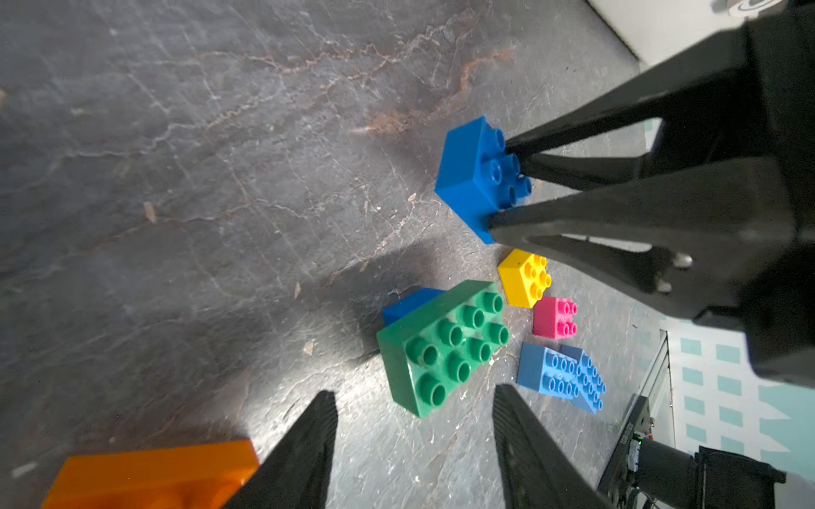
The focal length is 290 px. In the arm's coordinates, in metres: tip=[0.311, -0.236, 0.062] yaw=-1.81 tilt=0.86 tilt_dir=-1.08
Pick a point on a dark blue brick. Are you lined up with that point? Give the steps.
Dark blue brick: pixel (409, 302)
Where the gripper would land if lowered straight down: (342, 368)
Error right in the picture ≈ 0.033 m
Error up in the picture ≈ 0.026 m
Picture right, in the arm's axes = (cos(yaw), sin(yaw)) = (cos(-1.81), sin(-1.81)) = (-0.237, -0.972)
Picture up, in the arm's axes = (-sin(yaw), cos(yaw)) = (0.972, -0.237)
Move = error right * picture right + error up * picture up = 0.033 * (-0.237, -0.972) + 0.026 * (0.972, -0.237) = (0.017, -0.038) m
New position = tip + move = (0.311, -0.236) + (0.017, -0.038) = (0.328, -0.274) m
Length of the move = sqrt(0.017^2 + (-0.038)^2) = 0.042 m
Lined up (within 0.02 m)? 0.042 >= 0.02, so no
